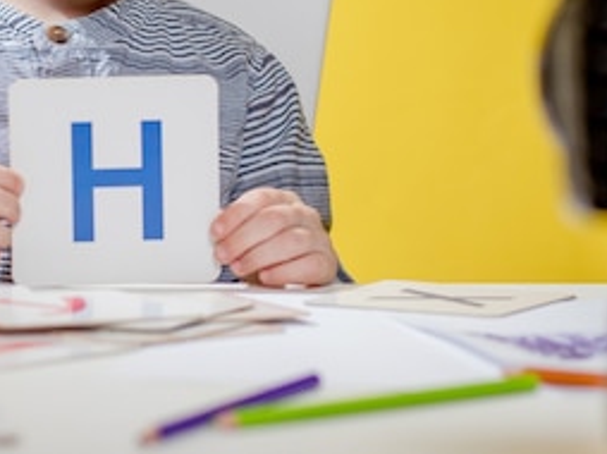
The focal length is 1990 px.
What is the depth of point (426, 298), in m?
1.10
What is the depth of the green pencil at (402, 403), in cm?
75.6
